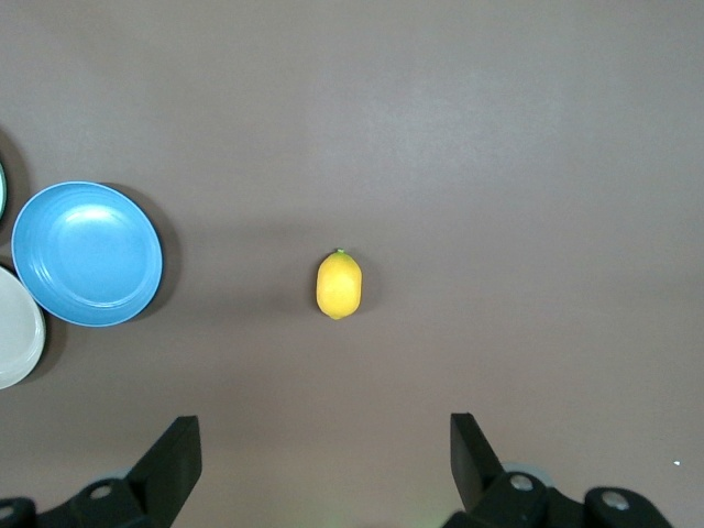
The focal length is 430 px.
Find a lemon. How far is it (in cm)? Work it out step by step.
Pixel: (338, 292)
Edge pixels: (339, 249), (339, 318)
Span in pixels = 318 - 249 = 69 px
Physical span ≈ 9.2 cm
Distance = focal length × physical span / span in pixels = 430 × 9.2 / 69 = 57.3 cm
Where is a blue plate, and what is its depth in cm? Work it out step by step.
Pixel: (86, 250)
Edge pixels: (32, 198), (142, 309)
Span in pixels = √((142 - 32)² + (309 - 198)²) = 156 px
Physical span ≈ 20.1 cm
Distance = focal length × physical span / span in pixels = 430 × 20.1 / 156 = 55.4 cm
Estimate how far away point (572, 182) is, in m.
0.578
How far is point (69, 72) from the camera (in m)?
0.547
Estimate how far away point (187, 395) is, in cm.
64.6
